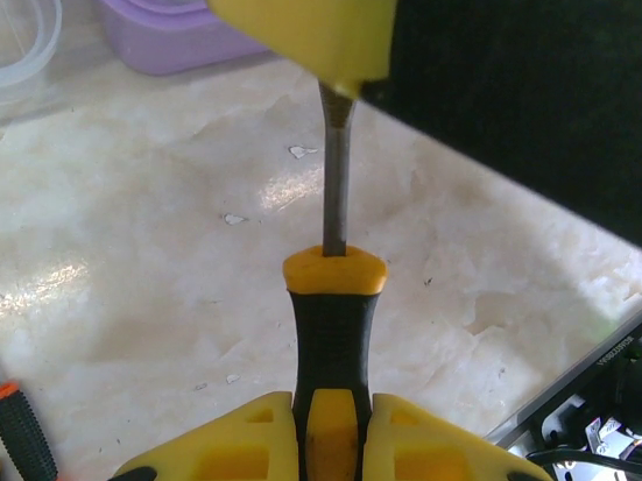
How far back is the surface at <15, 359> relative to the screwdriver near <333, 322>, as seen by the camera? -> 12cm
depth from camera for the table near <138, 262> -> 22cm
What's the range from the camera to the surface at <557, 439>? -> 31cm
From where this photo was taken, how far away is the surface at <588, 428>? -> 32cm
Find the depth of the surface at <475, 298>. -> 29cm
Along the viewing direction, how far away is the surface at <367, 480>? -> 6cm
